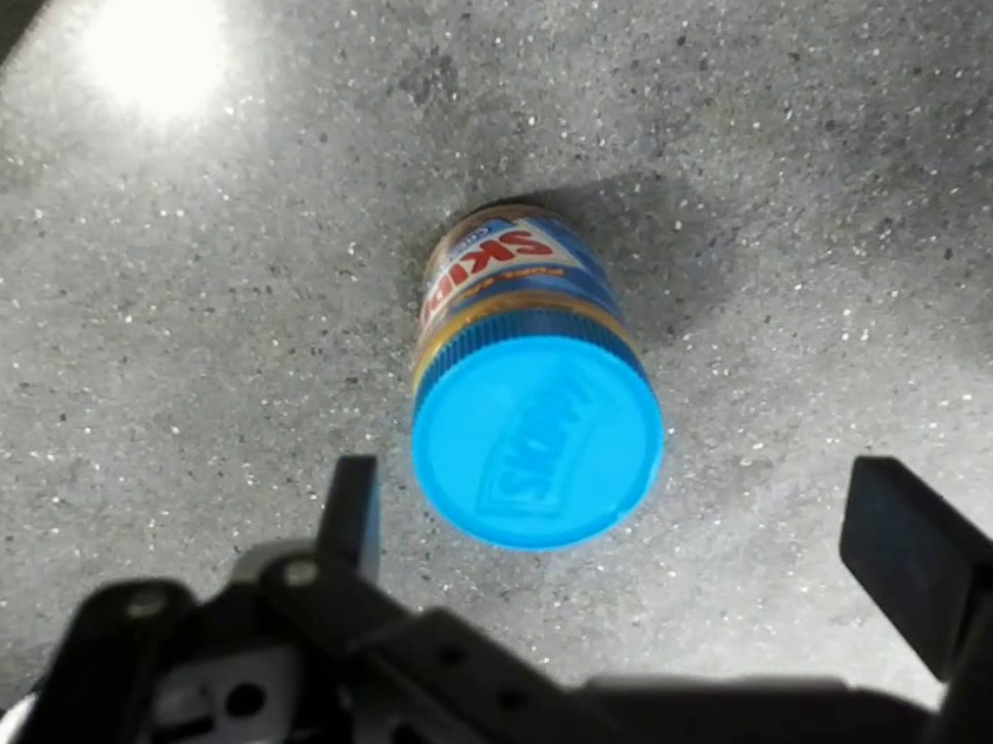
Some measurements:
> Ignore everything else; how wide is the blue lid?
Approx. 0.07 m
